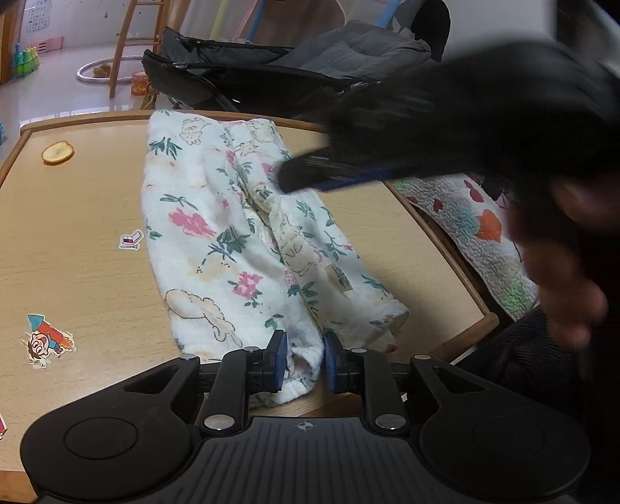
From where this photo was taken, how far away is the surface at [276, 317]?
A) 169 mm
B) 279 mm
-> A) 169 mm
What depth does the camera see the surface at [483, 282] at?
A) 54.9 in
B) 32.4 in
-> B) 32.4 in
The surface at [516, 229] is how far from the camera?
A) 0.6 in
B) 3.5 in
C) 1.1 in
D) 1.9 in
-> B) 3.5 in
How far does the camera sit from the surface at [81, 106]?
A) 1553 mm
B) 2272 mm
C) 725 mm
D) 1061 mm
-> D) 1061 mm
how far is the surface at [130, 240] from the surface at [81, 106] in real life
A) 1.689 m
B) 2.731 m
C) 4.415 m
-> A) 1.689 m
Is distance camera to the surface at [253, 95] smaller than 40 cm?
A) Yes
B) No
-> B) No
